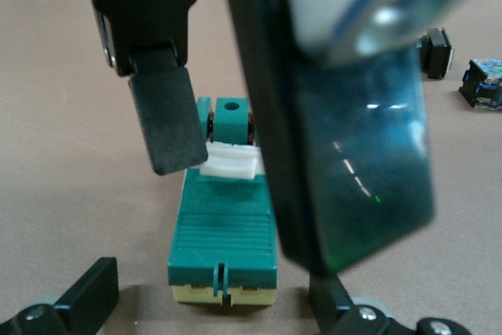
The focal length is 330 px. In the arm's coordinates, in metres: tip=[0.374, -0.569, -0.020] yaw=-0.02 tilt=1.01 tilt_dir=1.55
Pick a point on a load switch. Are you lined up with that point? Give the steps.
Load switch: pixel (223, 230)
Where the gripper would land if lowered vertically: (213, 277)
Error right in the picture ≈ 0.006 m
Error up in the picture ≈ -0.002 m
Picture right, in the arm's axes = (cos(yaw), sin(yaw)) = (cos(-0.02), sin(-0.02)) = (1.000, -0.020)
Picture up, in the arm's axes = (-sin(yaw), cos(yaw)) = (0.020, 1.000)
Move = error right × picture right + error up × picture up = 0.006 × (1.000, -0.020) + (-0.002) × (0.020, 1.000) = (0.006, -0.002) m
Goal = tip + move = (0.374, -0.569) + (0.006, -0.002) = (0.380, -0.571) m
Length of the move = √(0.006² + (-0.002)²) = 0.006 m
Lined up (within 0.02 m)? 0.006 < 0.02, so yes
